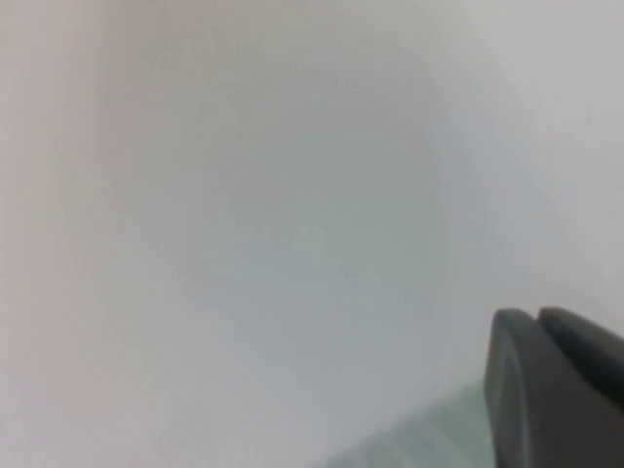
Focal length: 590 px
(1) Judging from the image, how far is the spot at pixel (353, 79) from the spot at pixel (356, 301)? (in millimetres) Return JSON.
Solution: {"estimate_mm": 214}
(2) What is the Euclidean distance between the spot at pixel (345, 25) and the spot at pixel (589, 197)? (in millimetres) Return JSON.
Solution: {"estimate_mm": 313}
(3) What's the distance to the spot at pixel (341, 32) from the camera position? (in millimetres) Return JSON.
Solution: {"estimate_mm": 508}
